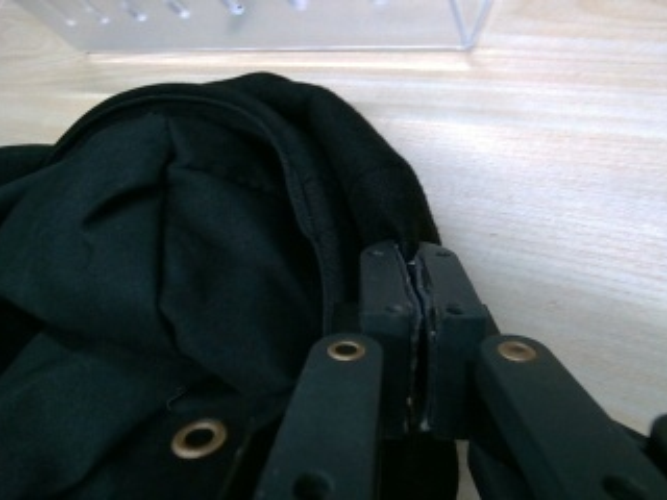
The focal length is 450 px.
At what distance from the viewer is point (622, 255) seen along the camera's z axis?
127 mm

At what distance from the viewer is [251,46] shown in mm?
243

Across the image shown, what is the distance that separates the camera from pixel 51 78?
35.7cm

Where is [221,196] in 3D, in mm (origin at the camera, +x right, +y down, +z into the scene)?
(-33, -16, 137)

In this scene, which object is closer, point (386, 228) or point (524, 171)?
point (386, 228)

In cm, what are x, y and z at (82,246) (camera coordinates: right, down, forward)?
(-7.5, -0.1, 14.0)

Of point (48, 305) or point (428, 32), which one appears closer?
point (48, 305)

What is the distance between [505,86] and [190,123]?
0.376ft

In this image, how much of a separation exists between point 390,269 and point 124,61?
0.297m

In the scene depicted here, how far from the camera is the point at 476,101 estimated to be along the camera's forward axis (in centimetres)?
16.9

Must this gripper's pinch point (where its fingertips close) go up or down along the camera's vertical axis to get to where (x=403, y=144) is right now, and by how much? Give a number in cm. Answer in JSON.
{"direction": "up", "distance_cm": 4.8}

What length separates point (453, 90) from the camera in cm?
17.5

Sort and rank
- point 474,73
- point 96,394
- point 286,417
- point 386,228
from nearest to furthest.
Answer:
point 286,417 < point 386,228 < point 96,394 < point 474,73

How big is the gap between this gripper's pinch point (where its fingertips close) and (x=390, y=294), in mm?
29

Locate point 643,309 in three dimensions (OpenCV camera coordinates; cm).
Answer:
(8.6, 1.7, 12.0)

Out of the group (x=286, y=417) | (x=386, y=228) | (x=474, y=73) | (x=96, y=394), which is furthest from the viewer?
(x=474, y=73)

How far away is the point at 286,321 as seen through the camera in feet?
0.387

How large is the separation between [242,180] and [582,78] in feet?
0.399

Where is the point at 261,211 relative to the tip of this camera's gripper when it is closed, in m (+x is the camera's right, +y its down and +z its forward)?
(-0.038, -0.018, 0.025)

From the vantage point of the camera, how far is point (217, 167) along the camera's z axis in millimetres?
148

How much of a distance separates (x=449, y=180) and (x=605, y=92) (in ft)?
0.193

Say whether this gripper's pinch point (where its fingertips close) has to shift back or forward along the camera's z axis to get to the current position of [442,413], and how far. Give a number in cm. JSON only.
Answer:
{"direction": "back", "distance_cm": 3.2}

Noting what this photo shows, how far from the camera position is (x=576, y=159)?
0.469 ft

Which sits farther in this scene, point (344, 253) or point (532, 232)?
point (532, 232)

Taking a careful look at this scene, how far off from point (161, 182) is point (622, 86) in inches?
6.11

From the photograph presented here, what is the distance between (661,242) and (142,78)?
0.958 feet

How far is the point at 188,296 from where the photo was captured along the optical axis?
11.9 cm
